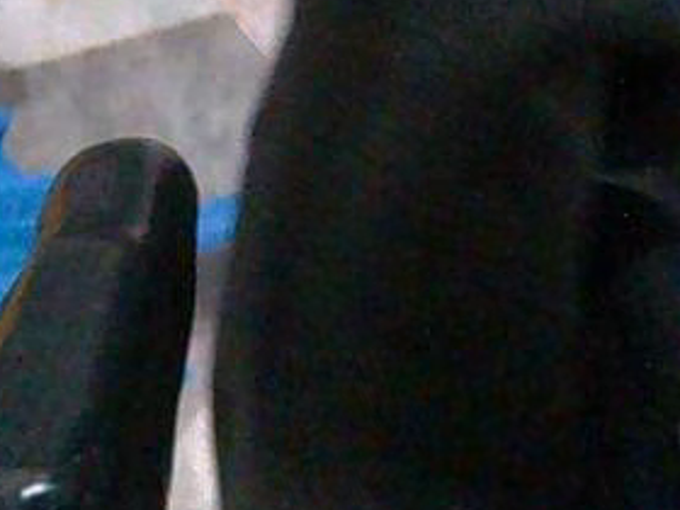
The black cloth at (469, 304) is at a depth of 7.4 centimeters.
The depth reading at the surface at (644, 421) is 7.0 centimeters.
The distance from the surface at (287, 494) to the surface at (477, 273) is 2.5 centimeters.
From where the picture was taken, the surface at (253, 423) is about 8.1 centimeters away.
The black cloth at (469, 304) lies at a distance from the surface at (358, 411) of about 1.2 centimeters.
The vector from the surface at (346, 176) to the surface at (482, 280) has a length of 1.3 centimeters.
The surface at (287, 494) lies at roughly 8.2 centimeters from the camera.
